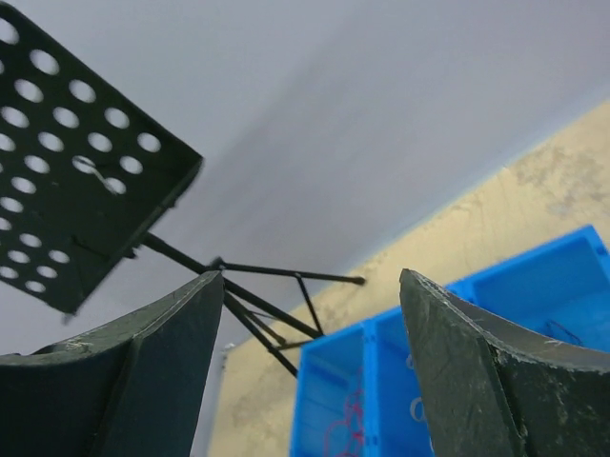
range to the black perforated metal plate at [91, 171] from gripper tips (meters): 0.44
